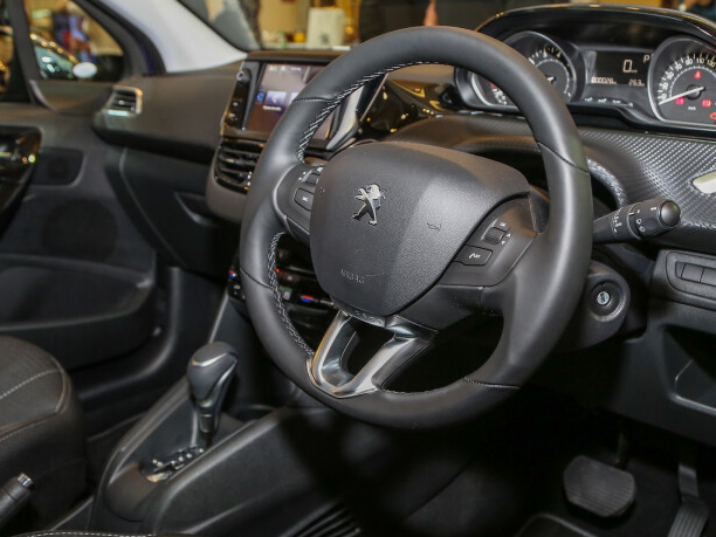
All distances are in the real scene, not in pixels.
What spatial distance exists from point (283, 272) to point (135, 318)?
3.07ft

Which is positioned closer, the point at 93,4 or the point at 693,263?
the point at 693,263

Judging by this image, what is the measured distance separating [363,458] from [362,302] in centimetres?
64

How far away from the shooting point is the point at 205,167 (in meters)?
2.05

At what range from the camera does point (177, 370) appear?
2477 mm

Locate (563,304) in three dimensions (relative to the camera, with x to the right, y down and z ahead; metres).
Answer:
(0.21, 0.04, 0.81)

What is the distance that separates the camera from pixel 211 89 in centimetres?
199

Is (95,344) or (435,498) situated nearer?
(435,498)

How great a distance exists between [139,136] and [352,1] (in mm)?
1195

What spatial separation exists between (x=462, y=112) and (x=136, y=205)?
4.00ft

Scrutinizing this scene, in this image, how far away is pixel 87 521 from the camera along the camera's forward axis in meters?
1.62

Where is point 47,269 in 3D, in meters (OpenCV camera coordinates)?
(-0.91, 0.01, 2.41)

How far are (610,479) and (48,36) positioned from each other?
2009mm

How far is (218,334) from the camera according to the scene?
1.86 m

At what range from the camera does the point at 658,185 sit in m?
1.15

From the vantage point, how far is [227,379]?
1550mm

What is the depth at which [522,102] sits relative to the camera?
824 millimetres

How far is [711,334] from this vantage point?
1195mm

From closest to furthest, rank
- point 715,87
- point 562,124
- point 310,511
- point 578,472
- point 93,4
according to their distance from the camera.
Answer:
point 562,124
point 715,87
point 310,511
point 578,472
point 93,4

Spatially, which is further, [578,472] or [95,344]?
[95,344]

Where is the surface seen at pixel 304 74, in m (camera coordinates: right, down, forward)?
(-0.11, -0.40, 1.66)

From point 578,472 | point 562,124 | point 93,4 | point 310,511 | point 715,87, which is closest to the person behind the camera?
point 562,124

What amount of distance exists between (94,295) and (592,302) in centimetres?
180
